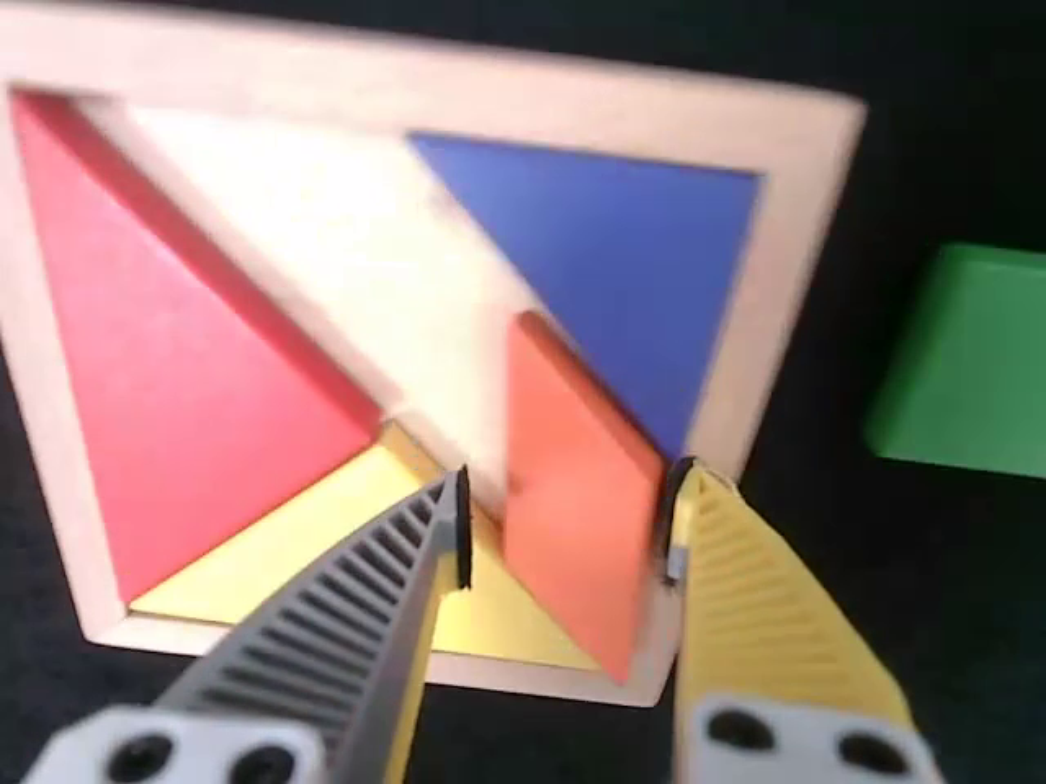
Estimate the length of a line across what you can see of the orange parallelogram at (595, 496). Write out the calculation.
True size ≈ 2.6 cm
Opposite edges: (507, 494), (661, 499)
Size in the image = √((661 − 507)² + (499 − 494)²) = 154 px
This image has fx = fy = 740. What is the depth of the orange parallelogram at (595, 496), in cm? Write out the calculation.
Distance from the camera = focal length × true size / size in the image = 740 × 2.6 / 154 = 12.5 cm
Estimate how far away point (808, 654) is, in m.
0.09
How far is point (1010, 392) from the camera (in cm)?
11.0
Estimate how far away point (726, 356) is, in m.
0.11
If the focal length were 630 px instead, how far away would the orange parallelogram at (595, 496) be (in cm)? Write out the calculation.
Distance from the camera = focal length × true size / size in the image = 630 × 2.6 / 154 = 10.6 cm
